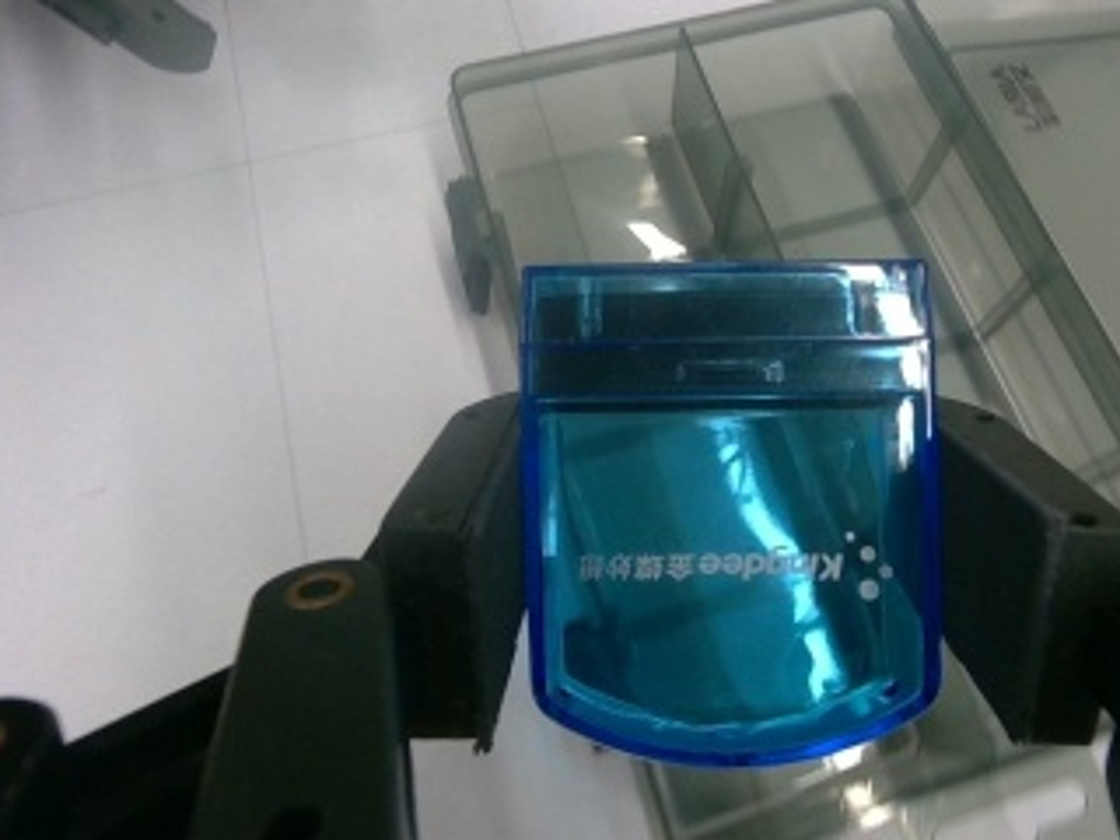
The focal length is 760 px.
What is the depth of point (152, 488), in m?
0.197
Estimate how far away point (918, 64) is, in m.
0.248
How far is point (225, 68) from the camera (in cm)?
24.4
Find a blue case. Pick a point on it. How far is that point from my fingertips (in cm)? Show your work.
Where the fingertips would meet: at (709, 463), depth ≈ 11.2 cm
Blue case: at (729, 470), depth ≈ 8.4 cm
Ahead = object depth - fingertip depth = 8.4 - 11.2 = -2.8 cm
Right of the fingertips ≈ 0.0 cm
Down from the fingertips ≈ -0.1 cm
Distance = √(ahead² + right² + down²) = √((-2.8)² + 0.0² + (-0.1)²) = 2.8 cm
